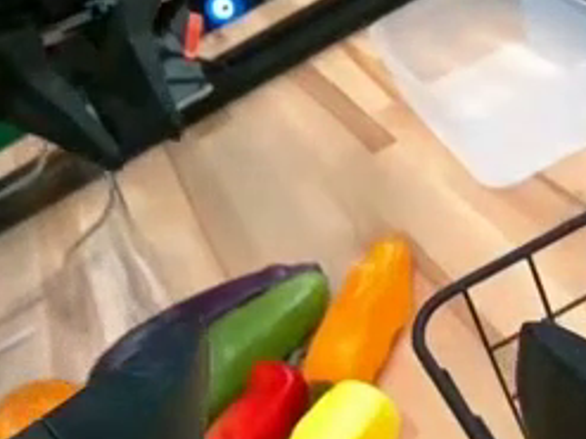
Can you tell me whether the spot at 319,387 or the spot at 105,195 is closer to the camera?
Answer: The spot at 319,387.
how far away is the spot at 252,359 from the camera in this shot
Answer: Looks like 0.415 m.
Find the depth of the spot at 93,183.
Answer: About 0.635 m from the camera.
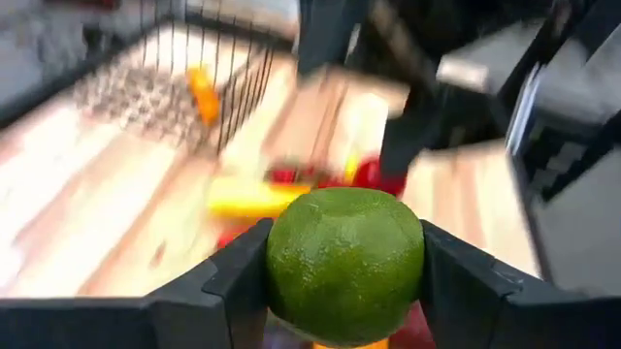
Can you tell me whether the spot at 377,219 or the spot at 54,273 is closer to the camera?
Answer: The spot at 377,219.
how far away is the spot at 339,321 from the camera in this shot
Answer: Looks like 0.078 m.
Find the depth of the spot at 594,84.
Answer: About 2.663 m from the camera.
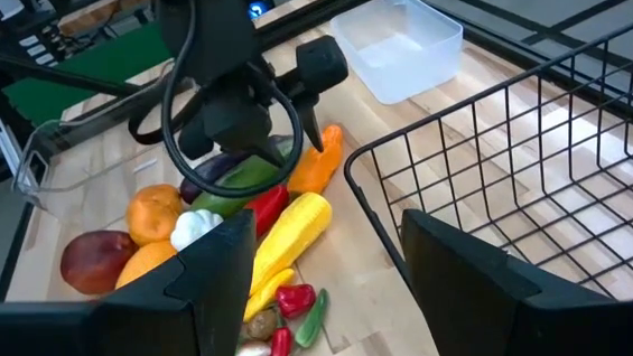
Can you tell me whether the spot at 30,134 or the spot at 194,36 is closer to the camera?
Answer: The spot at 194,36.
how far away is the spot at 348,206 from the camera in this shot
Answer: Looks like 0.366 m.
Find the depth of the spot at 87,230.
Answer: About 0.449 m from the camera.
